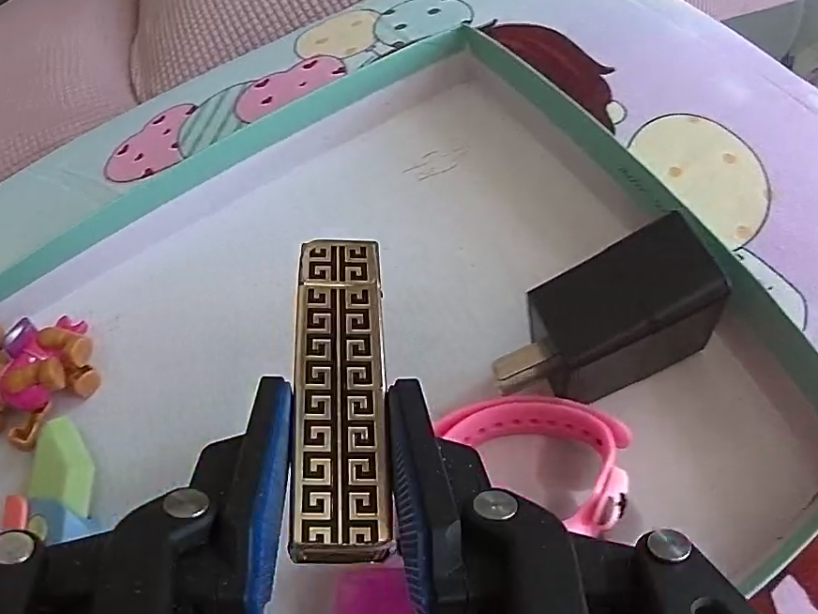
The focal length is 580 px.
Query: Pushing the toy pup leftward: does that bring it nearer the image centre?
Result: no
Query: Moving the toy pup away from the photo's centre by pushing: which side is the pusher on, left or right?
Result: right
